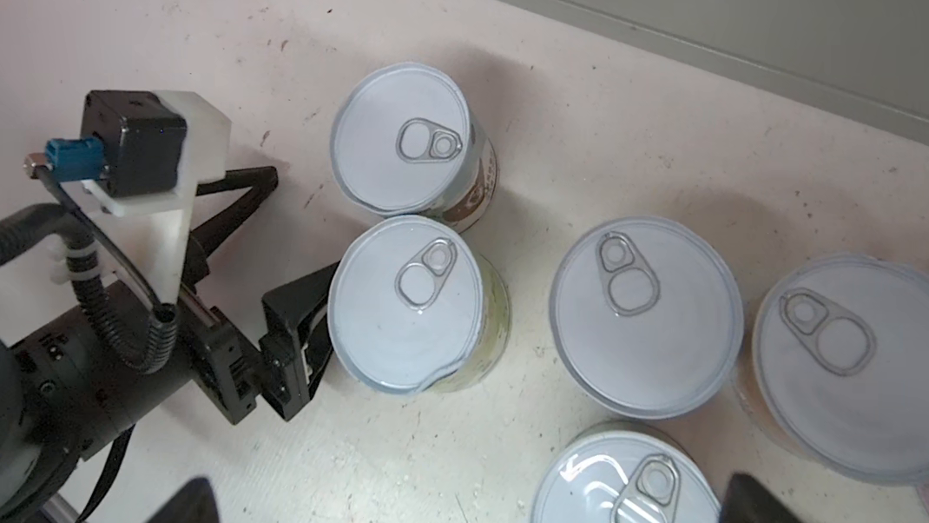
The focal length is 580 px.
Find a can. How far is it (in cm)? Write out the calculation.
Position in the image: (415, 161)
Edge pixels: (403, 215), (431, 68)
Size in the image = sqrt((431 - 403)**2 + (215 - 68)**2) = 150 px
True size ~ 7.1 cm
Depth = focal length * true size / size in the image = 580 * 7.1 / 150 = 27.5 cm
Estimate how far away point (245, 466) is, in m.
0.325
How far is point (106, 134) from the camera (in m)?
0.209
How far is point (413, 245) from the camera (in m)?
0.271
